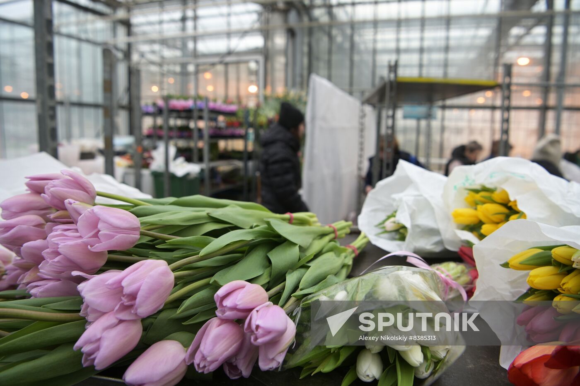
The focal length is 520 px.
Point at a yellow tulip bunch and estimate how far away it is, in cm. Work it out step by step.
Position in the image: (486, 211)
Edges: (453, 219), (517, 204)
Size in pixels = sqrt((517 - 453)**2 + (219 - 204)**2) = 66 px
Real size ~ 12.9 cm
Distance from the camera = focal length * real size / size in pixels = 520 * 12.9 / 66 = 101.6 cm
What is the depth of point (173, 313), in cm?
70.3
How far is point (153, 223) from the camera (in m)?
0.796
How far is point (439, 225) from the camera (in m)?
1.117
